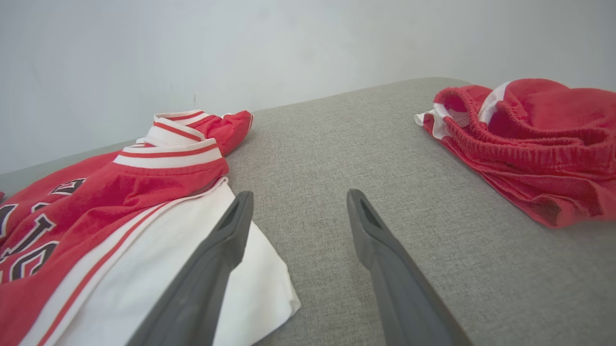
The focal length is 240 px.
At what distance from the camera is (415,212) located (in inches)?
6.36

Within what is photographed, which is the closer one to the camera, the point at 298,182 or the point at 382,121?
the point at 298,182

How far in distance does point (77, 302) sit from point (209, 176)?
109mm

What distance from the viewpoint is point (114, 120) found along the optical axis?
50.2 centimetres

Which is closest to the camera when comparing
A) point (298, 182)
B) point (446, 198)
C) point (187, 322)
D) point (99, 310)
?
point (187, 322)

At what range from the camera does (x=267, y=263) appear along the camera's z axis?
0.145 m

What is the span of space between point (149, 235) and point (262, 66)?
0.440 meters

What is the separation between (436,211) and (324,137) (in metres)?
0.137

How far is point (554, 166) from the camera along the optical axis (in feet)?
0.455

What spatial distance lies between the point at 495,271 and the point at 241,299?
5.54 inches

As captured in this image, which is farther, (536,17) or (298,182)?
(536,17)

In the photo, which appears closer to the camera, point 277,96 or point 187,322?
point 187,322

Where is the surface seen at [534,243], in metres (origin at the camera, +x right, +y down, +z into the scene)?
(0.133, 0.031, 0.134)

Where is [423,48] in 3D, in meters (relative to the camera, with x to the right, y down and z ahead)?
(0.248, -0.311, 0.505)

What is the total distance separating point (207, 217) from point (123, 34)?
48.3 cm

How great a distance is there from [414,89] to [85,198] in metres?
0.396

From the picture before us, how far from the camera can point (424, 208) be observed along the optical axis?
163 millimetres

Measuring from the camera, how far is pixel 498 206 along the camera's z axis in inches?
6.14

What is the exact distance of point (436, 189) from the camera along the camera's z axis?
0.175 meters

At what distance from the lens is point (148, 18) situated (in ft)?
1.355

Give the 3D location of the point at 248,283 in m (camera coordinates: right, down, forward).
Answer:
(-0.036, 0.054, 0.136)

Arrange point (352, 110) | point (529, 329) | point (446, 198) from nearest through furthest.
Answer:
1. point (529, 329)
2. point (446, 198)
3. point (352, 110)

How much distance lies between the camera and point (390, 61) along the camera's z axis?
0.513 metres
